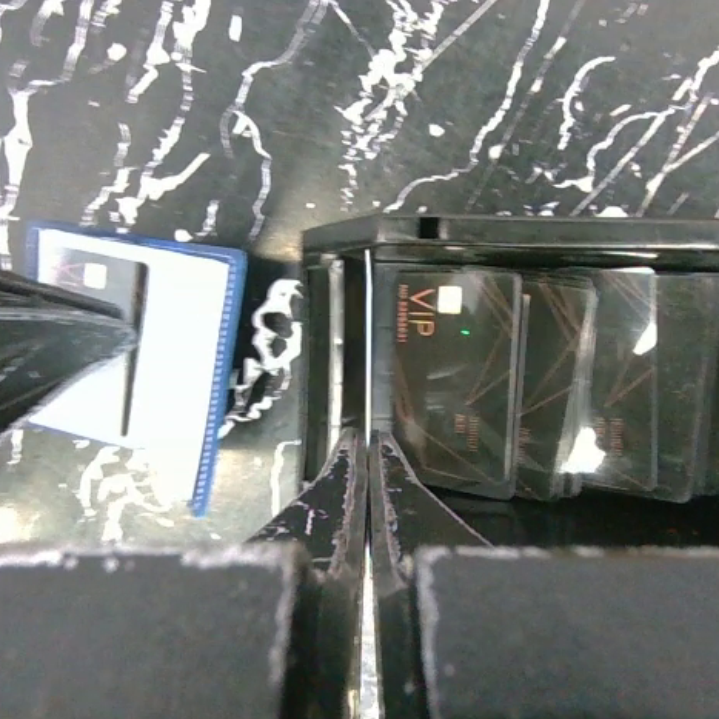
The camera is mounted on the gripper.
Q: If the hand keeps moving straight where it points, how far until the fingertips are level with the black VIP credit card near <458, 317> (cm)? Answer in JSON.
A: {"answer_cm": 10}
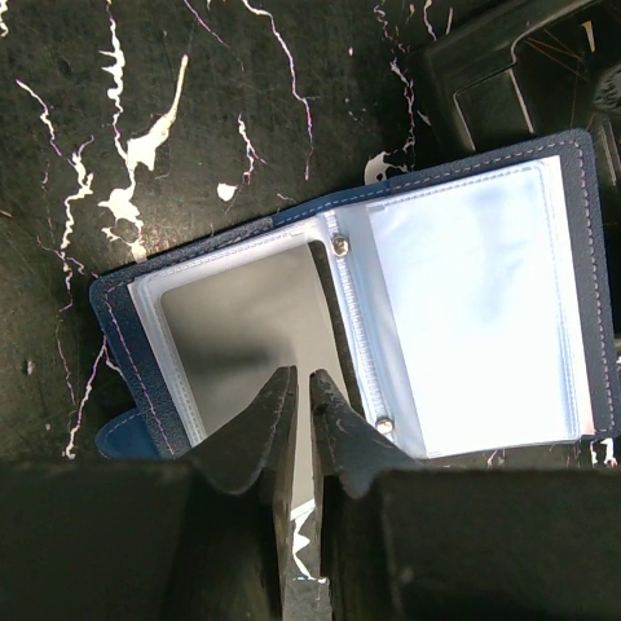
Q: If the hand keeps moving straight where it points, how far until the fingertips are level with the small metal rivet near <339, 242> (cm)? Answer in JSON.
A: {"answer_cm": 4}
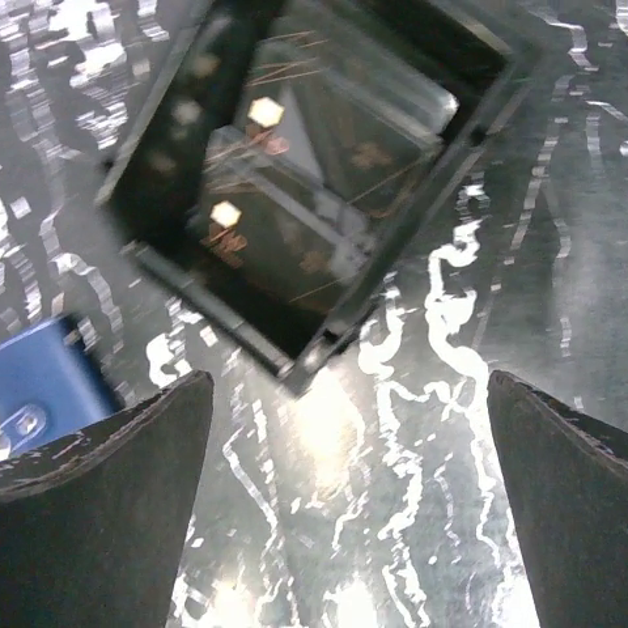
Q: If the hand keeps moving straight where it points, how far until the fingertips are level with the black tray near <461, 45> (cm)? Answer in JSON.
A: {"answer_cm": 11}
